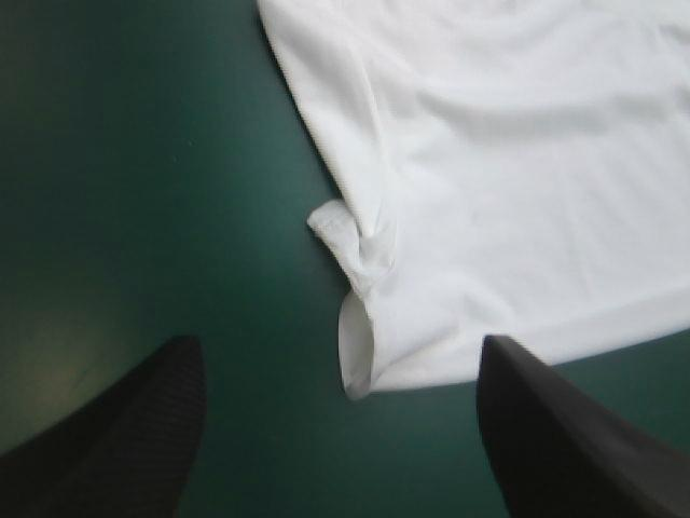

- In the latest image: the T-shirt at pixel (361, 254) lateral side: Right.
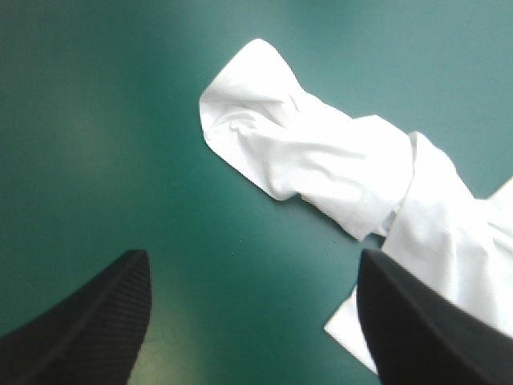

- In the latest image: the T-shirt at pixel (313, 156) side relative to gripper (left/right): Right.
